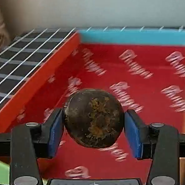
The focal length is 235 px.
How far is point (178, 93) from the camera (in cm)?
27.4
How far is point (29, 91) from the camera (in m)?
0.250
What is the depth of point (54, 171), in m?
0.206
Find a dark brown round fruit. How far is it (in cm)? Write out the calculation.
Pixel: (93, 114)
Opposite edges: (94, 89), (94, 147)
Size in pixels = 147 - 89 = 58 px
Physical size ~ 3.6 cm
Distance from the camera = focal length * physical size / size in pixels = 235 * 3.6 / 58 = 14.6 cm
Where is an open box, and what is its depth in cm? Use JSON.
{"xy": [132, 37], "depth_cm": 32.7}
